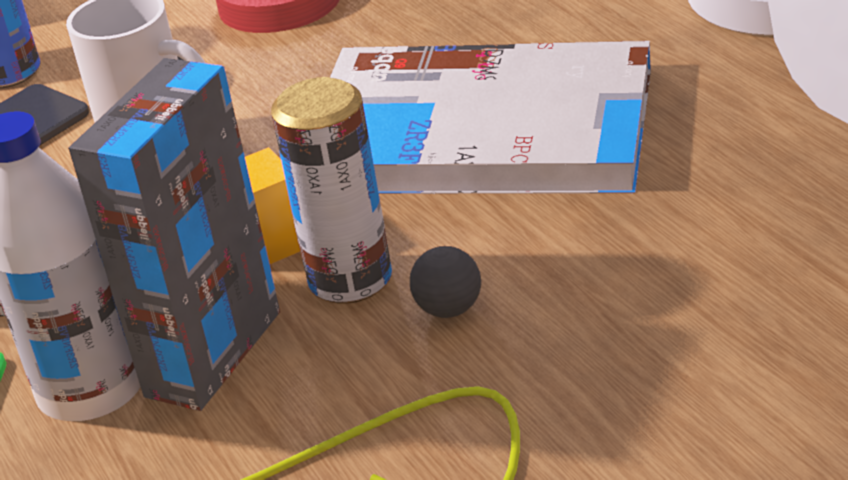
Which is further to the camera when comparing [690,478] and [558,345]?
[558,345]

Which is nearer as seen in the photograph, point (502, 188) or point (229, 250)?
point (229, 250)

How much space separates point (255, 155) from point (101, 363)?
18.7 centimetres

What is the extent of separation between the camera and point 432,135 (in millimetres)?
1101

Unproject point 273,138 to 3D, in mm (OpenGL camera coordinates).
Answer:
(-107, 72, -1169)

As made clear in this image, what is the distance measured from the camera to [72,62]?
1299mm

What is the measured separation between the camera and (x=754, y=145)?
42.76 inches

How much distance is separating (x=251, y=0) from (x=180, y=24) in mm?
72

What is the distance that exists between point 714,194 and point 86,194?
1.328 ft

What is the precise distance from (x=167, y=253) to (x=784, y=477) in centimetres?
34.4

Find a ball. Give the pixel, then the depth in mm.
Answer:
[445, 281], 953 mm

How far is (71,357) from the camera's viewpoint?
0.92 meters

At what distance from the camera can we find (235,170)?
931mm

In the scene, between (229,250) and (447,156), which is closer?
(229,250)

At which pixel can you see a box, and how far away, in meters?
(178, 230), 0.888 meters

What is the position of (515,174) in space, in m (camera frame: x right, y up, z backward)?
(0.060, 0.043, -1.069)

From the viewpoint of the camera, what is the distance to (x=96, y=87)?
111.1cm

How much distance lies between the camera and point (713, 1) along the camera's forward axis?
1203 mm

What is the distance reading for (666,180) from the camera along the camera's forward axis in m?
1.07
